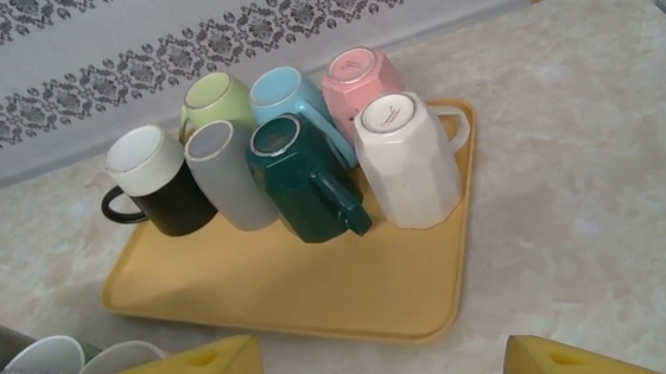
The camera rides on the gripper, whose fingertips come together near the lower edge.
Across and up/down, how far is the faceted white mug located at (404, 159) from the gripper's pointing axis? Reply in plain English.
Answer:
The sideways and vertical offset from the gripper's axis to the faceted white mug located at (404, 159) is 0.02 m to the right and 0.07 m down.
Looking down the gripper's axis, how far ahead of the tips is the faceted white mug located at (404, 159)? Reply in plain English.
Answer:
The faceted white mug located at (404, 159) is 0.27 m ahead.
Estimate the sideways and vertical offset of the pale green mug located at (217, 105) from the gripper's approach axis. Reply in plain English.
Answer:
The sideways and vertical offset from the gripper's axis to the pale green mug located at (217, 105) is 0.16 m to the left and 0.06 m down.
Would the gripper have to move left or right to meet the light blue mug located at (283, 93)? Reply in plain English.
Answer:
Left, judging by the image.
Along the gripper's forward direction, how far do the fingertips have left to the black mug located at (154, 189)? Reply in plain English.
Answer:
That'd be 0.35 m.
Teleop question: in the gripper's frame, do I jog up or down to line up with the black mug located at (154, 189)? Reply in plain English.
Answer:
For pointing at the black mug located at (154, 189), the required vertical shift in the gripper frame is down.
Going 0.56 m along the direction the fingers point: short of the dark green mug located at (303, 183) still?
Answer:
No
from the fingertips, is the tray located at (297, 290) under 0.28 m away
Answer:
No
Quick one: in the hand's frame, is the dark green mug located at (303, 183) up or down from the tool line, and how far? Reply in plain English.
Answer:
In the gripper's frame, the vertical correction needed to align with the dark green mug located at (303, 183) is 0.10 m down.
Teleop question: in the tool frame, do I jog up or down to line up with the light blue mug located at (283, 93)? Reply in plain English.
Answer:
For pointing at the light blue mug located at (283, 93), the required vertical shift in the end effector's frame is down.
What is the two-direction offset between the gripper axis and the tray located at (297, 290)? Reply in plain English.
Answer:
In gripper coordinates, pointing the fingers straight at the tray located at (297, 290) calls for a shift of 0.08 m to the left and 0.21 m down.
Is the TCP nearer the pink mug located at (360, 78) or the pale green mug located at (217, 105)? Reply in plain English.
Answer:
The pink mug is the closer one.
